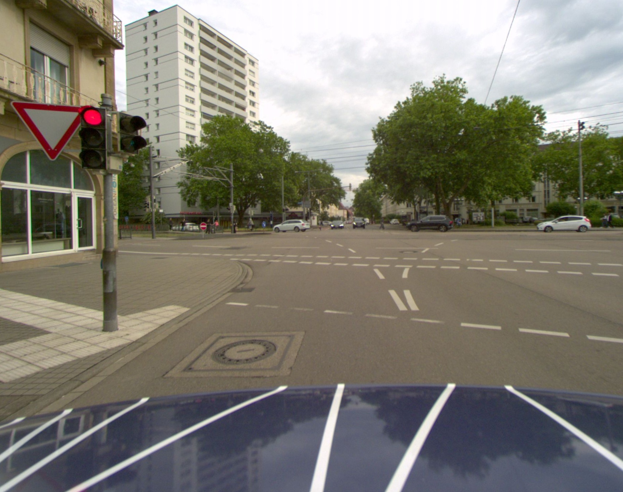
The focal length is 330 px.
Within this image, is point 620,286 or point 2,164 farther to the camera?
point 2,164

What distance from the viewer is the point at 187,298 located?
760 centimetres

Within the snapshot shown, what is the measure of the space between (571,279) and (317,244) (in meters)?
13.5

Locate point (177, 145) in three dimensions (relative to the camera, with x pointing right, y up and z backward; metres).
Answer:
(-27.01, 20.83, -68.49)

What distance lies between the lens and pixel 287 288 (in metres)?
8.36

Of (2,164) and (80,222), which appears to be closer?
(2,164)

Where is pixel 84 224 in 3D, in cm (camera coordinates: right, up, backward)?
(-858, 90, -1336)

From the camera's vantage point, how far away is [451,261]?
11244 millimetres

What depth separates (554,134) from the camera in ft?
192

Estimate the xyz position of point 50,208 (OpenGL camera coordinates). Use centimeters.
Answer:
(-1119, 169, -1524)

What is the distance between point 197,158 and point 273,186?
574 inches

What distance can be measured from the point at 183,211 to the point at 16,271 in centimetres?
6001

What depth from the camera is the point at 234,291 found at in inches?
328

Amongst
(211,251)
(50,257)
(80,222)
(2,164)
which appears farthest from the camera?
(211,251)

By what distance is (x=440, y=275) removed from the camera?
8.82m

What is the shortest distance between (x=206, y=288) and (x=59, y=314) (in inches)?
115

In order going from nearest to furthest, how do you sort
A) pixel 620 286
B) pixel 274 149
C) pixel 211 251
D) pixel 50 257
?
pixel 620 286 < pixel 50 257 < pixel 211 251 < pixel 274 149

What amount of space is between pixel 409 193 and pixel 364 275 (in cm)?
6096

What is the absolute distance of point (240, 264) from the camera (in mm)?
12843

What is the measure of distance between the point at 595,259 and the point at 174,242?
81.5 ft

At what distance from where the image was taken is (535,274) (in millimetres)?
8429

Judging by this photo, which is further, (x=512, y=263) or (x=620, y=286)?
(x=512, y=263)

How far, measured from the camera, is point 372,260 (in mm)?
12369
